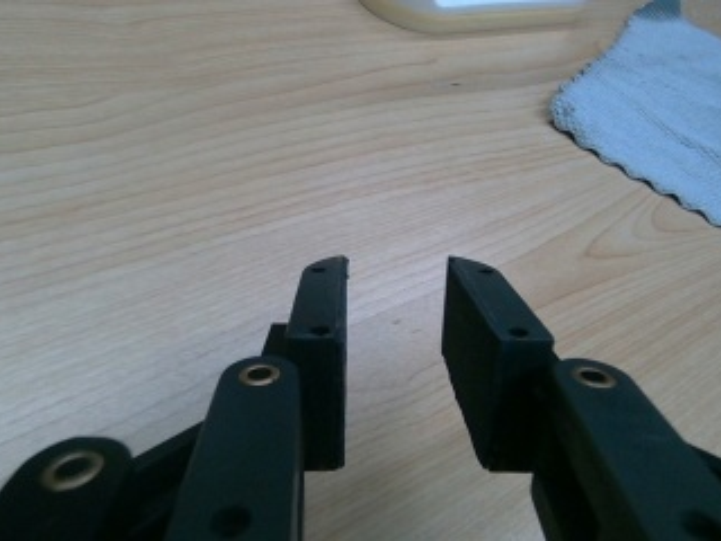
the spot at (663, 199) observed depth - 225 millimeters
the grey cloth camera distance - 269 millimeters
